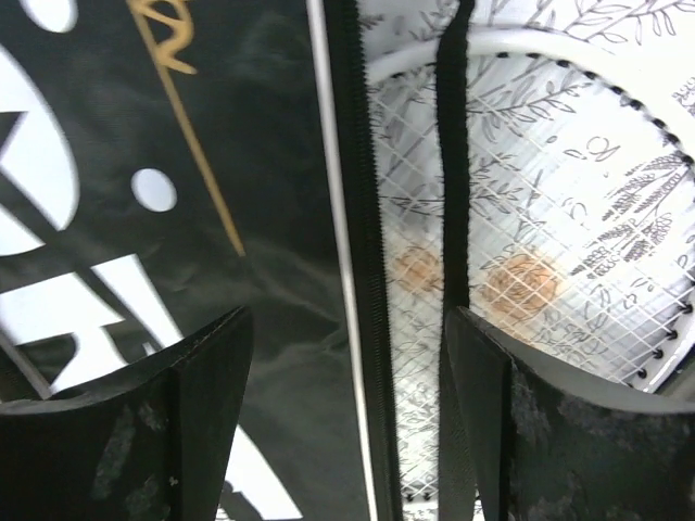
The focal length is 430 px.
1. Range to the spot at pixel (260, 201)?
approx. 15.3 centimetres
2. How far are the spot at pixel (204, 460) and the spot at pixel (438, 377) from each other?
approx. 11.6 centimetres
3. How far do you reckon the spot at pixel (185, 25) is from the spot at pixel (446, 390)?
approx. 17.3 centimetres
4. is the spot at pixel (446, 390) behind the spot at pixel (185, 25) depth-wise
yes
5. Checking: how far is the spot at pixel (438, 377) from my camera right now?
approx. 19.1 centimetres
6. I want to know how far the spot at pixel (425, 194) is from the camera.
approx. 15.0 centimetres
